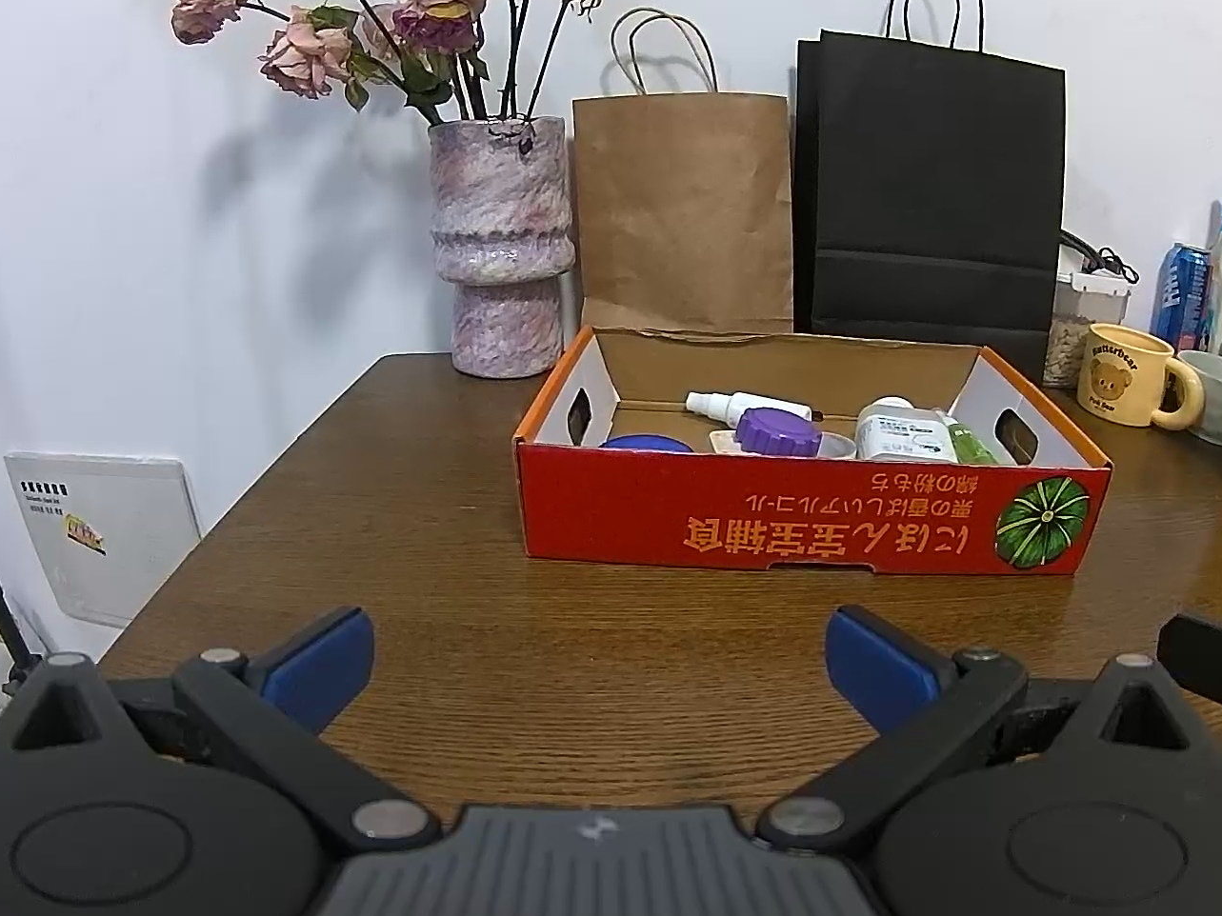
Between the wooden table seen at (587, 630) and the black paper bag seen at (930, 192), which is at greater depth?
black paper bag
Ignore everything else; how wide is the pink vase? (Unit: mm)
125
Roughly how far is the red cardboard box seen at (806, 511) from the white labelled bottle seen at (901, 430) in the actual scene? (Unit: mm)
127
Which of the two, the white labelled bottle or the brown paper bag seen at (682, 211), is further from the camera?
brown paper bag
